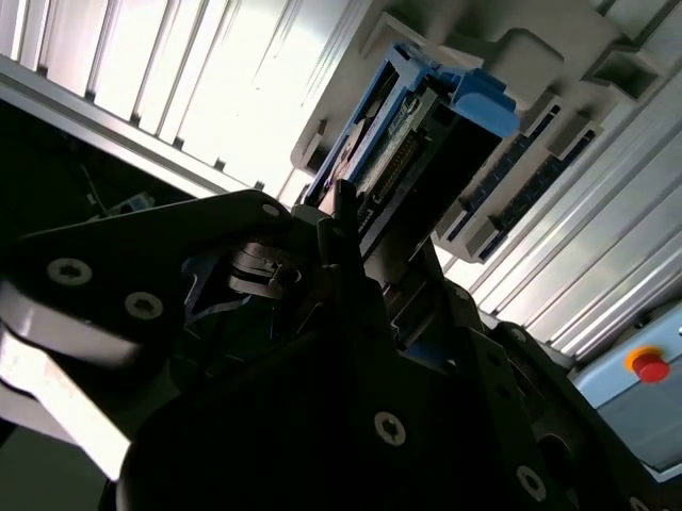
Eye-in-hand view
Please report the distance between the lens and the disk at (426, 128). -> About 12.5 cm
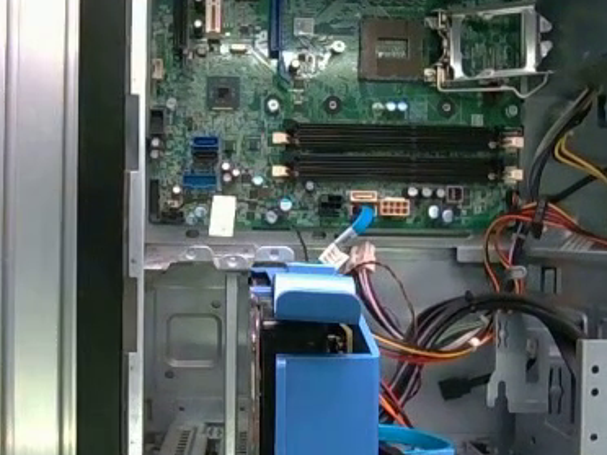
Please report the distance between the lens and the spot at pixel (491, 423). -> About 44.9 cm
